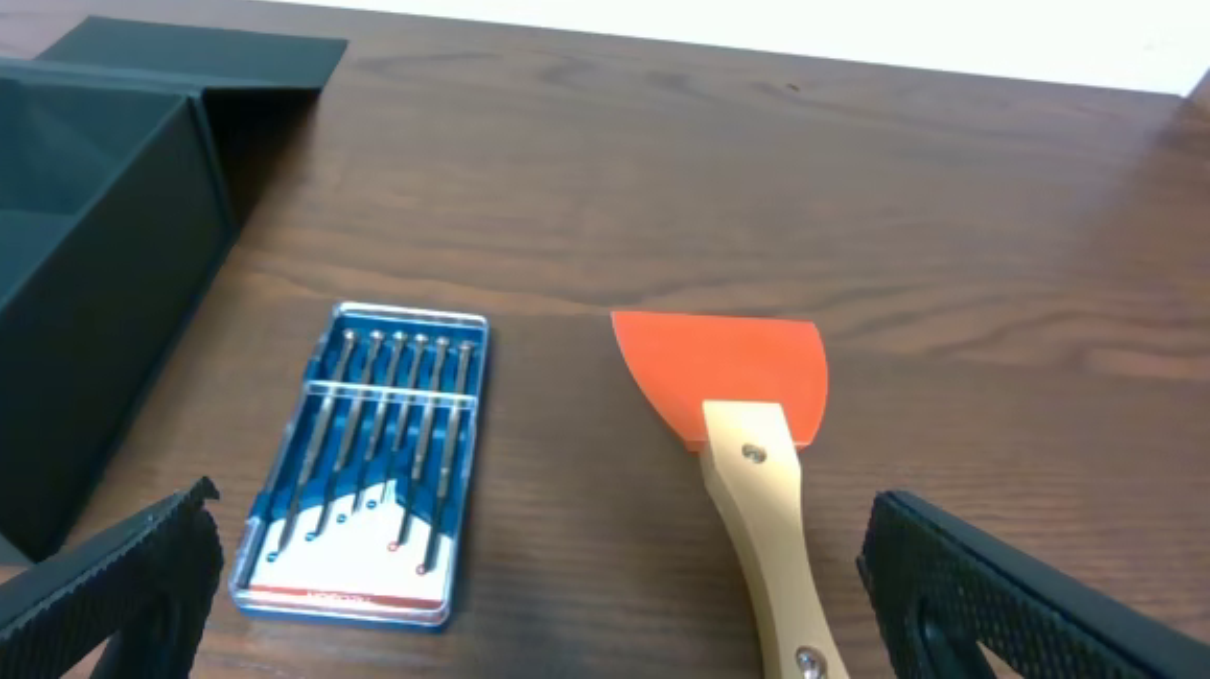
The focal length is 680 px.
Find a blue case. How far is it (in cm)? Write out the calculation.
Location: (370, 458)
Opposite edges: (280, 453), (468, 479)
Size in the image = √((468 − 280)² + (479 − 453)²) = 190 px
Real size ≈ 7.3 cm
Distance = focal length × real size ÷ size in the image = 680 × 7.3 ÷ 190 = 26.1 cm
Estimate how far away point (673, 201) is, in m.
0.409
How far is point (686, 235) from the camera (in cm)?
38.6
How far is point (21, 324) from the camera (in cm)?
20.3
